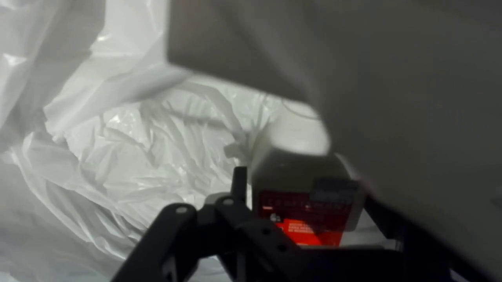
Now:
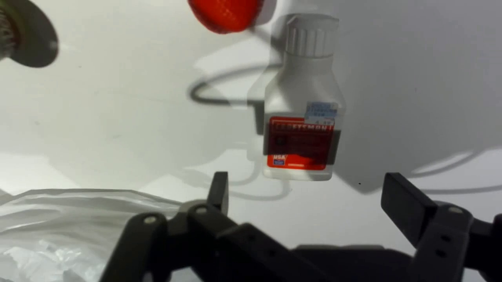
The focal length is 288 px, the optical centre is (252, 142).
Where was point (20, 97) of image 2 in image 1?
out of view
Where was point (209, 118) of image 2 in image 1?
out of view
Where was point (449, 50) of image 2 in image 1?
out of view
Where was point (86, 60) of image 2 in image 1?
out of view
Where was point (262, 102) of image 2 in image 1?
moved
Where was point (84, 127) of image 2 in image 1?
out of view
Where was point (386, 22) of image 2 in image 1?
out of view
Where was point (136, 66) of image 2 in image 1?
out of view
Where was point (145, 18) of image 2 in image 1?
out of view
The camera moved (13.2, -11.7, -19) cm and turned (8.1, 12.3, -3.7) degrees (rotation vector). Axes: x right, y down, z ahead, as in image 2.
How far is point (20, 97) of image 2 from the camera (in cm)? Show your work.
Match in image 1: out of view, so can't triangulate
Depth by eye ≈ 23.9 cm
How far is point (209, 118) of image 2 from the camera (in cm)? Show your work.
Match in image 1: out of view, so can't triangulate
Depth by eye ≈ 24.1 cm
